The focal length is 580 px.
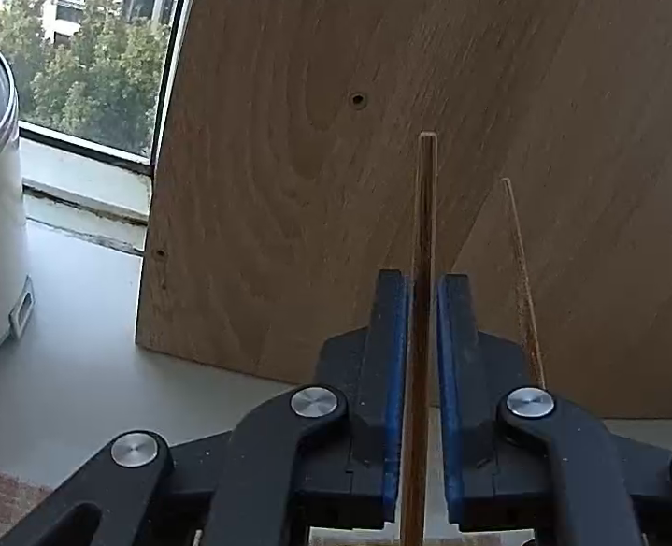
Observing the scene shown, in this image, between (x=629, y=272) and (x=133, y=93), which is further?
(x=133, y=93)

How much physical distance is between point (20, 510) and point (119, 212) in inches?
9.46

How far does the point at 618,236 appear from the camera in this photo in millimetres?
319

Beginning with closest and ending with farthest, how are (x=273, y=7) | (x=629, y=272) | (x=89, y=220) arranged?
(x=273, y=7), (x=629, y=272), (x=89, y=220)

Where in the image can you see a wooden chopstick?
(419,348)

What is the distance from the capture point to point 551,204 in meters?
0.303

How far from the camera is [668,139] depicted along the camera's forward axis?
0.914ft

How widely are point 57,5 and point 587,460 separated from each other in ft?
1.382

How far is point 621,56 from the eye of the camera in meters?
0.248

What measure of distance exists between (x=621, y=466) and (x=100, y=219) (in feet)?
1.388

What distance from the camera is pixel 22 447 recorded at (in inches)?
11.61

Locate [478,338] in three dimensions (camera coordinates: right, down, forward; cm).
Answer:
(2.4, 1.2, 9.7)

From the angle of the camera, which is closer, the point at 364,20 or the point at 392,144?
the point at 364,20

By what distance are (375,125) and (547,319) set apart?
0.180m

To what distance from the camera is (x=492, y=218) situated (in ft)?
1.010

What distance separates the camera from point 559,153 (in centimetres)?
28.3

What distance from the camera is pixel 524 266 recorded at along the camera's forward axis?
0.323m

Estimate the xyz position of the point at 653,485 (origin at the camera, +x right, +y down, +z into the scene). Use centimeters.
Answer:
(4.2, 3.3, 6.9)
